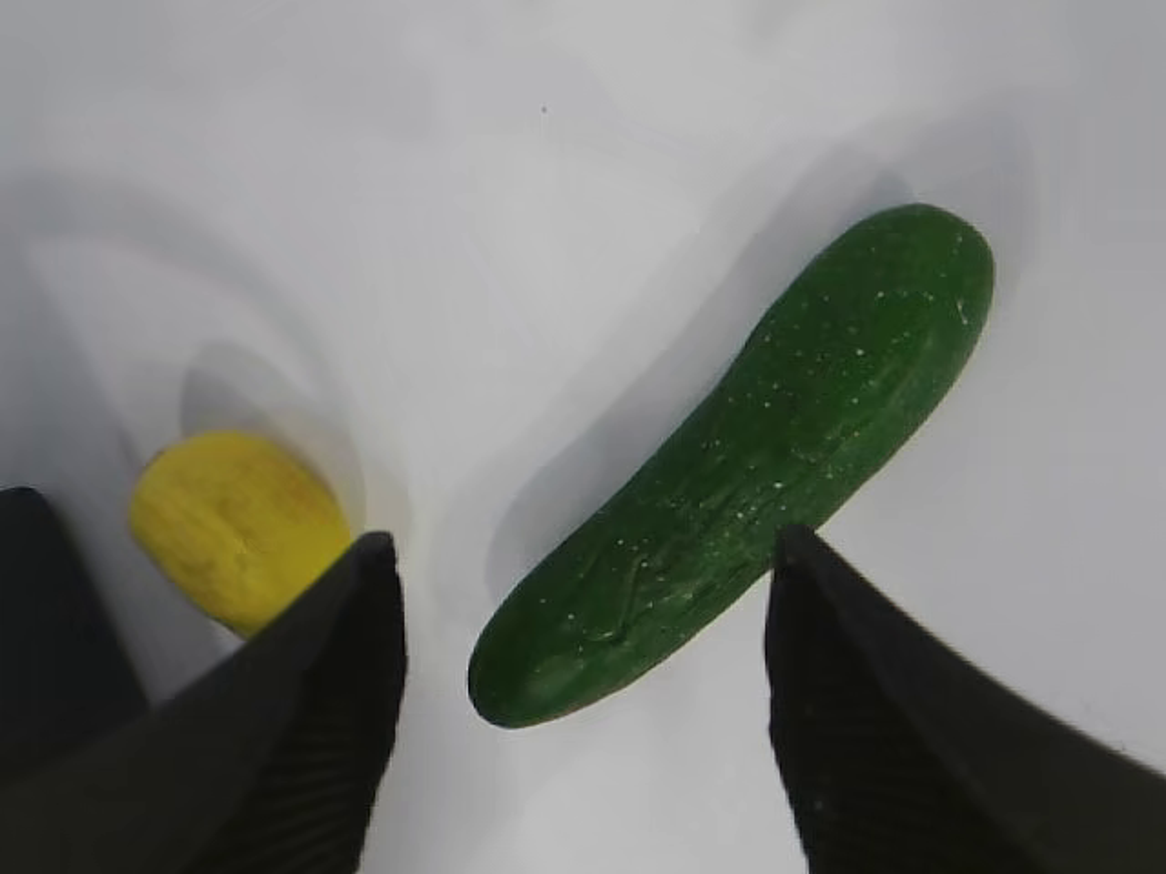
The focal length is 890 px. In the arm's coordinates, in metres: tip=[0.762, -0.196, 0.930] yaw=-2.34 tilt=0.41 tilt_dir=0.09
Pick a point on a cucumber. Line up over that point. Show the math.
Cucumber: at (766, 457)
Spot straight below the gripper: (705, 441)
Offset right in the image: about 0.016 m
Offset up in the image: about -0.003 m
Image right, in the arm's axes = (cos(yaw), sin(yaw)) = (cos(-2.34), sin(-2.34)) = (-0.696, -0.718)
Image up, in the arm's axes = (-sin(yaw), cos(yaw)) = (0.718, -0.696)
Move = offset right * image right + offset up * image up = 0.016 * (-0.696, -0.718) + (-0.003) * (0.718, -0.696) = (-0.013, -0.009) m
Goal = tip + move = (0.762, -0.196) + (-0.013, -0.009) = (0.749, -0.205) m
Distance to move = sqrt((-0.013)^2 + (-0.009)^2) = 0.016 m
Lined up before moving (within 0.02 m)? 0.016 < 0.02, so yes
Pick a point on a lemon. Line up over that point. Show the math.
Lemon: at (239, 528)
Spot straight below the gripper: (705, 441)
Offset right in the image: about -0.136 m
Offset up in the image: about -0.033 m
Image right, in the arm's axes = (cos(yaw), sin(yaw)) = (cos(-2.34), sin(-2.34)) = (-0.696, -0.718)
Image up, in the arm's axes = (-sin(yaw), cos(yaw)) = (0.718, -0.696)
Move = offset right * image right + offset up * image up = -0.136 * (-0.696, -0.718) + (-0.033) * (0.718, -0.696) = (0.071, 0.121) m
Goal = tip + move = (0.762, -0.196) + (0.071, 0.121) = (0.833, -0.075) m
Distance to move = sqrt(0.071^2 + 0.121^2) = 0.140 m
Lined up before moving (within 0.02 m)? 0.140 >= 0.02, so no
